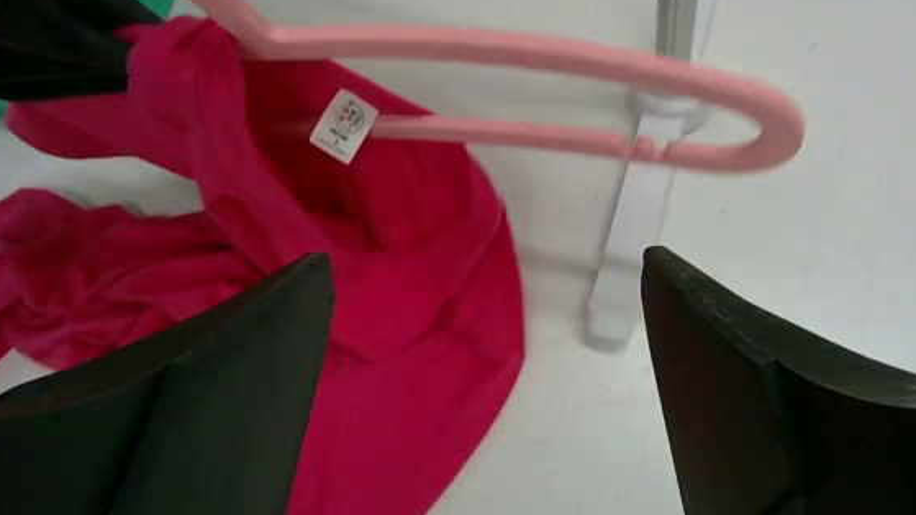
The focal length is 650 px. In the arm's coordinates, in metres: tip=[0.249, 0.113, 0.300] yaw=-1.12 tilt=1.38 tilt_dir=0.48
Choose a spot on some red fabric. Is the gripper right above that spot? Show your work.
Red fabric: pixel (410, 222)
Going straight down, the gripper lands at: (559, 430)
Error right in the picture: about -0.085 m
Error up in the picture: about 0.117 m
Picture right, in the arm's axes = (cos(yaw), sin(yaw)) = (cos(-1.12), sin(-1.12)) = (0.436, -0.900)
Picture up, in the arm's axes = (-sin(yaw), cos(yaw)) = (0.900, 0.436)
Move = error right * picture right + error up * picture up = -0.085 * (0.436, -0.900) + 0.117 * (0.900, 0.436) = (0.068, 0.128) m
Target = tip + move = (0.249, 0.113) + (0.068, 0.128) = (0.317, 0.241) m
Distance to move = sqrt(0.068^2 + 0.128^2) = 0.145 m
Lined up (within 0.02 m)? 0.145 >= 0.02, so no
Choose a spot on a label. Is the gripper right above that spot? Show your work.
Label: pixel (344, 125)
Going straight down, the gripper lands at: (559, 430)
Error right in the picture: about -0.089 m
Error up in the picture: about 0.120 m
Picture right, in the arm's axes = (cos(yaw), sin(yaw)) = (cos(-1.12), sin(-1.12)) = (0.436, -0.900)
Picture up, in the arm's axes = (-sin(yaw), cos(yaw)) = (0.900, 0.436)
Move = error right * picture right + error up * picture up = -0.089 * (0.436, -0.900) + 0.120 * (0.900, 0.436) = (0.069, 0.132) m
Target = tip + move = (0.249, 0.113) + (0.069, 0.132) = (0.318, 0.245) m
Distance to move = sqrt(0.069^2 + 0.132^2) = 0.149 m
Lined up (within 0.02 m)? 0.149 >= 0.02, so no
